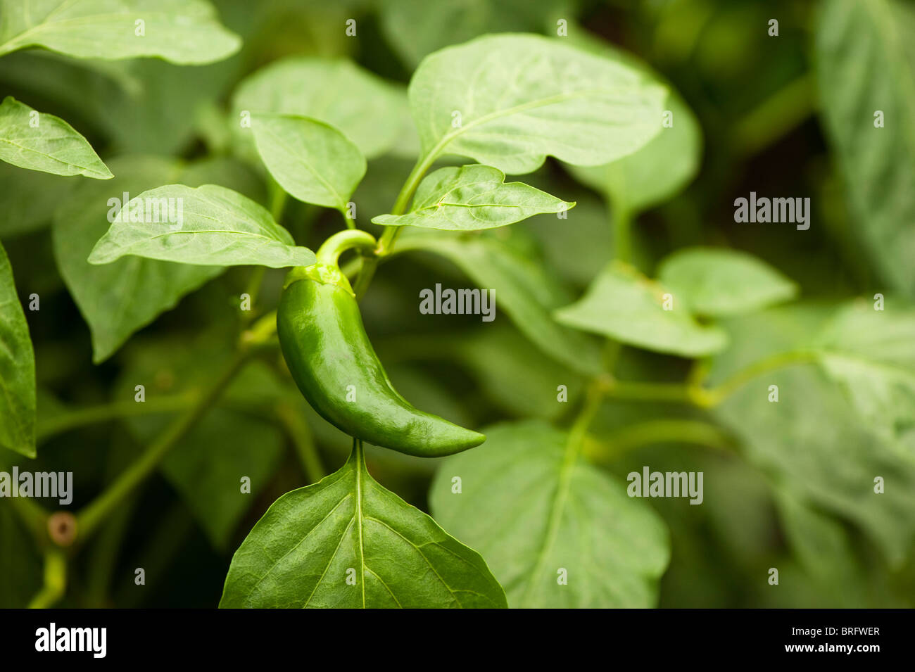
Can I get the width of the plant stem near 155,452?
0.6 centimetres.
Would the green chili pepper go between two walls 0.81 centimetres apart?
No.
depth from camera for the green leaf near 354,552
26.6 centimetres.
I'd like to know the width of the pepper stem near 345,244.
0.5 centimetres.
